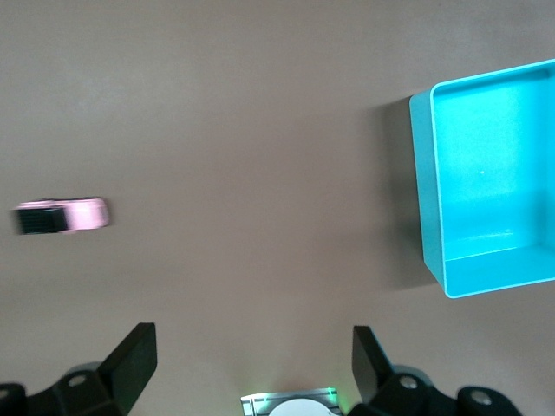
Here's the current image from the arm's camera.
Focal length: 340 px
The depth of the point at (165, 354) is 65.5 cm.
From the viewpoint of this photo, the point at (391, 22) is 50.9 cm away.
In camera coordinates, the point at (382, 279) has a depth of 61.9 cm.
